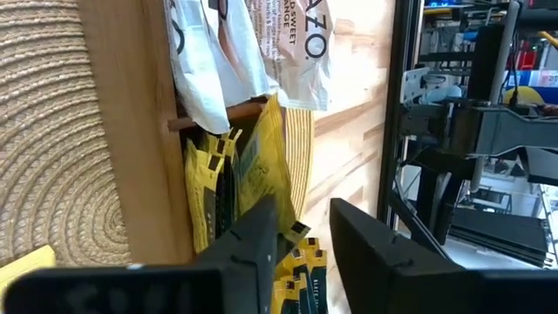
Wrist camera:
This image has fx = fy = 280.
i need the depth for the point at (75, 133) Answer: 0.122 meters
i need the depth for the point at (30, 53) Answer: 0.105 meters
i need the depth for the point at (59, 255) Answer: 0.126 meters
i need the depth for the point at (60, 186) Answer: 0.120 meters
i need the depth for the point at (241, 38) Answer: 0.084 meters
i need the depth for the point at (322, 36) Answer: 0.119 meters
